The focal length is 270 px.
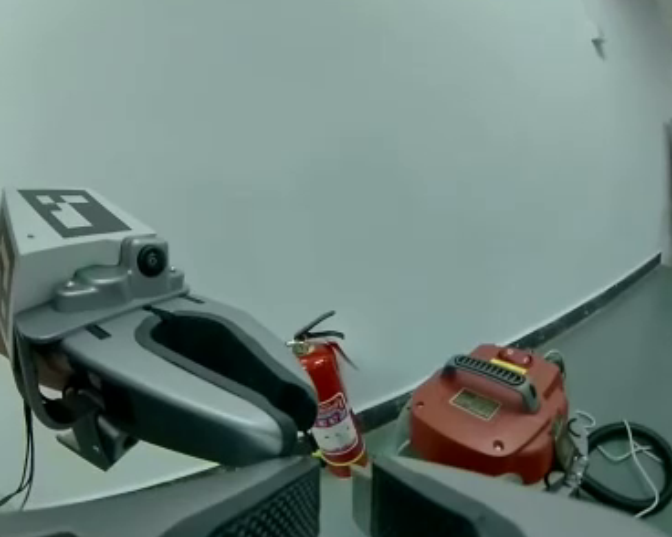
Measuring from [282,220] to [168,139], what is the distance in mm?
308

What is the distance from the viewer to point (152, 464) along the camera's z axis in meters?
0.623

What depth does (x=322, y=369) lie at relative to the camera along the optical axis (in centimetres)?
57.8

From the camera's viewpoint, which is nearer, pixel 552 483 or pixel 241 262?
pixel 552 483

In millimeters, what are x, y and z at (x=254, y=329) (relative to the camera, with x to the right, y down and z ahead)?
(-45, 33, 145)

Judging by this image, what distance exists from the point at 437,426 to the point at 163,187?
26.71 inches

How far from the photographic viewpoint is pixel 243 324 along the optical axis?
0.147m

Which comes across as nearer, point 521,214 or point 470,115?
point 470,115

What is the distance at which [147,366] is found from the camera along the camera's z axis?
3.34 inches

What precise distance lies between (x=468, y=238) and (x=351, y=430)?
635 millimetres

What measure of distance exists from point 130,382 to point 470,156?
873mm

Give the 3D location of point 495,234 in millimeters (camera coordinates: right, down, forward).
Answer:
(494, -120, 799)

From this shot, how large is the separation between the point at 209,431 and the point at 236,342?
63mm

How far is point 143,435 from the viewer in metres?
0.079

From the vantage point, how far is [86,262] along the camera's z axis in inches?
4.50

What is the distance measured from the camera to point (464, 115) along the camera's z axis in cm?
70.9

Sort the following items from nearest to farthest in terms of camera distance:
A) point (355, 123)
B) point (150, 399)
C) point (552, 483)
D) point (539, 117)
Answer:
1. point (150, 399)
2. point (552, 483)
3. point (355, 123)
4. point (539, 117)

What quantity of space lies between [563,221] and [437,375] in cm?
92.8

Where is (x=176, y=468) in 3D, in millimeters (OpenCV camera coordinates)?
(-516, 606, 647)

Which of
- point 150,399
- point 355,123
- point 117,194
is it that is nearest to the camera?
point 150,399

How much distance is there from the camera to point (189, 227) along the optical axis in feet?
1.890

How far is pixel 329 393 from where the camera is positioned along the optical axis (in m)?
0.584

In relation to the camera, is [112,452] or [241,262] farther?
[241,262]
